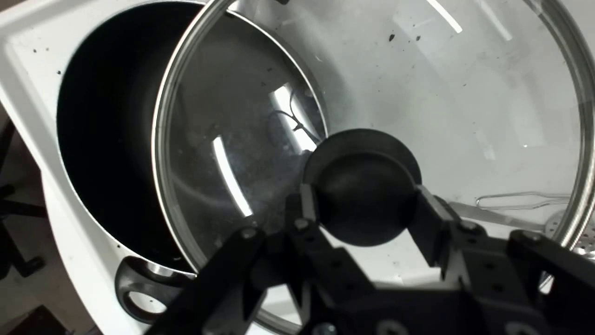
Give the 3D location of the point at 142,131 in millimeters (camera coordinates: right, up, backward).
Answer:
(-185, 44, -408)

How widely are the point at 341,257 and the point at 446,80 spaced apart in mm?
309

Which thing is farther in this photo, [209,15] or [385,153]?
[209,15]

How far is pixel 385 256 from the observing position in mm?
430

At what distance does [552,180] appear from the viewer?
369 mm

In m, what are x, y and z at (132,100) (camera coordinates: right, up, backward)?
(-0.187, 0.077, -0.385)

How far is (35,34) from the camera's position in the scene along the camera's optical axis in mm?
389

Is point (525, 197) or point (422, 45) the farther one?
point (525, 197)

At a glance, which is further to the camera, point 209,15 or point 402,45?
point 402,45

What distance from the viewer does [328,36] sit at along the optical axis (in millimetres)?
352

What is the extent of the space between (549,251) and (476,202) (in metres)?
0.303

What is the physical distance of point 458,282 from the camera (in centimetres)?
10.7

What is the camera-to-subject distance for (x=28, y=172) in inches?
54.34

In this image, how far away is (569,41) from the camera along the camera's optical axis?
0.181 m

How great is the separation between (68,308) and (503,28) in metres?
2.024

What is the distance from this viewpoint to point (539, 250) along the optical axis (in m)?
0.112

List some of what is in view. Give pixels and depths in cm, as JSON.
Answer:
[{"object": "pot", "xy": [112, 140], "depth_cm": 37.7}, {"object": "black knob", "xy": [365, 185], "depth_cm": 15.8}]

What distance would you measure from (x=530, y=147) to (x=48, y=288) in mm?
1990
